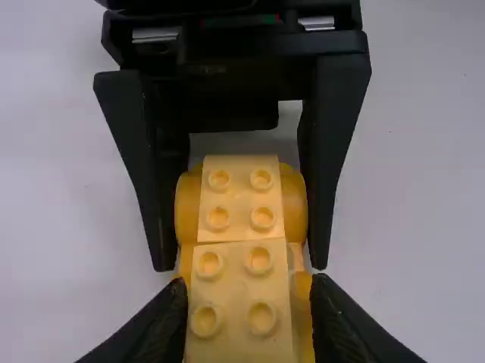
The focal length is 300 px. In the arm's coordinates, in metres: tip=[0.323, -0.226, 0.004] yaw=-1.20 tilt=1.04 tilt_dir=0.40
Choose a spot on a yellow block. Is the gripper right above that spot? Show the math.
Yellow block: pixel (240, 283)
Where the gripper would land: (250, 291)
Gap right in the image ≈ -0.002 m
Gap up in the image ≈ 0.002 m
Image right, in the arm's axes = (cos(yaw), sin(yaw)) = (cos(-1.20), sin(-1.20)) = (0.362, -0.932)
Image up, in the arm's axes = (-sin(yaw), cos(yaw)) = (0.932, 0.362)
Move = gap right · image right + gap up · image up = -0.002 · (0.362, -0.932) + 0.002 · (0.932, 0.362) = (0.001, 0.003) m
Goal = tip + move = (0.323, -0.226) + (0.001, 0.003) = (0.324, -0.223) m
Length of the move = √(0.001² + 0.003²) = 0.003 m
Lined up (within 0.02 m)? 0.003 < 0.02, so yes
